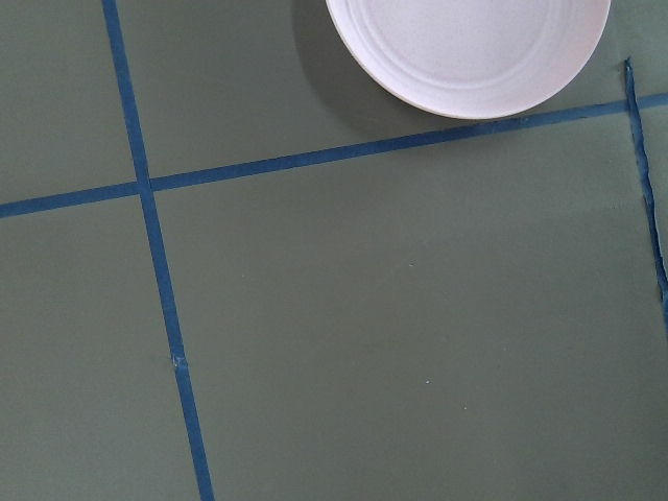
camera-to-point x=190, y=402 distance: 0.376m
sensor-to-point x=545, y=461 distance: 0.407m
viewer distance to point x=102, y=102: 0.365m
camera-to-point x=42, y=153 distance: 0.361m
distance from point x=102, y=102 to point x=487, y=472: 0.424m
